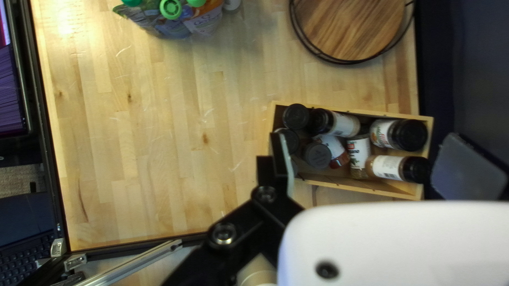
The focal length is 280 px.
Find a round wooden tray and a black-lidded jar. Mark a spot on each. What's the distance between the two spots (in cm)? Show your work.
Round wooden tray: pixel (347, 29), depth ≈ 55.5 cm
Black-lidded jar: pixel (334, 123), depth ≈ 48.0 cm
Difference in the image plane ≈ 19.8 cm
Depth difference = 55.5 - 48.0 = 7.5 cm
Straight-line distance = √(difference in the image plane² + depth difference²) = √(19.8² + 7.5²) = 21.2 cm
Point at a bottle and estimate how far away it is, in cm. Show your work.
Position in the image: (407, 169)
Opposite edges: (397, 180), (398, 156)
Span in pixels = √((398 - 397)² + (180 - 156)²) = 24 px
Physical span ≈ 4.1 cm
Depth = focal length · physical span / span in pixels = 280 · 4.1 / 24 = 47.8 cm
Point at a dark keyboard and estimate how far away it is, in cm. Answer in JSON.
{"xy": [20, 253], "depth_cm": 75.8}
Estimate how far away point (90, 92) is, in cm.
56.4
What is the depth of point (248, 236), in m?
0.11
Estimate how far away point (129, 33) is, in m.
0.56
